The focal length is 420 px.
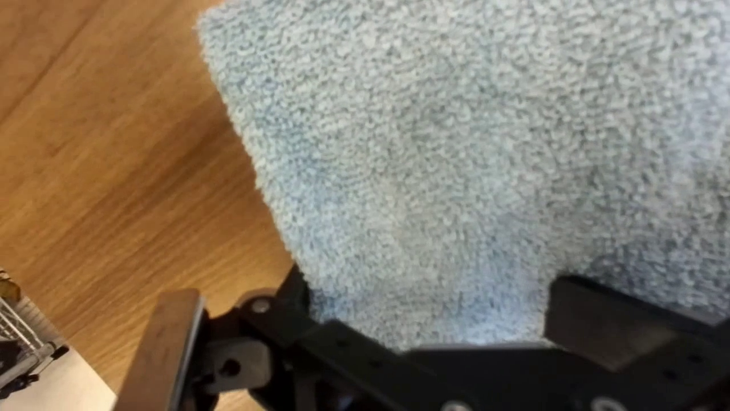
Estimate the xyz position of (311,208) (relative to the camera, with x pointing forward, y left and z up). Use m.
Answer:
(0.140, 0.018, 0.000)

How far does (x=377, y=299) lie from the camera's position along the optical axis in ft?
0.396

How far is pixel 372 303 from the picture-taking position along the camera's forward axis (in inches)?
4.65

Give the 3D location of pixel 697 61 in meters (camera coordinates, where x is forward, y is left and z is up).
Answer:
(0.108, -0.086, 0.037)

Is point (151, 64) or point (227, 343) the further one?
point (151, 64)

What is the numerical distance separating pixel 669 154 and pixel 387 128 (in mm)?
78

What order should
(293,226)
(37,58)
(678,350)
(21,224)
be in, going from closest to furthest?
1. (678,350)
2. (293,226)
3. (37,58)
4. (21,224)

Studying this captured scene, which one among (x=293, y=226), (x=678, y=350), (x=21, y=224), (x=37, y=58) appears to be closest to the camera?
(x=678, y=350)

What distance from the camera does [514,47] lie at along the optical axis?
0.116 metres

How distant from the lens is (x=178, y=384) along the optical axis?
84mm

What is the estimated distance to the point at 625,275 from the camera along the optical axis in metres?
0.127

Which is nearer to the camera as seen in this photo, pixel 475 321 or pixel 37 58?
pixel 475 321

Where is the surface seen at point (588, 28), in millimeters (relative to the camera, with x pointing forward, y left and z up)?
(112, -60, 48)

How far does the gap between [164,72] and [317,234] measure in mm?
82

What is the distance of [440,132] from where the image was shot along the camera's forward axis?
0.126 metres

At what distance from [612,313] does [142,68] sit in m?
0.171

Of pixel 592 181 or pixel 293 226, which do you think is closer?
pixel 592 181

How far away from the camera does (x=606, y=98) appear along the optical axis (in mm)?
114

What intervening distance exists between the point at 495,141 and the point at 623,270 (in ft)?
0.181

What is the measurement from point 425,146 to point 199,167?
0.088m

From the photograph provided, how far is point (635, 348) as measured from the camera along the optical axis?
0.335 ft

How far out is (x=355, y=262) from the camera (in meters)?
0.141

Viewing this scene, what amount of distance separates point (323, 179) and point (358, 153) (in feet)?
0.049
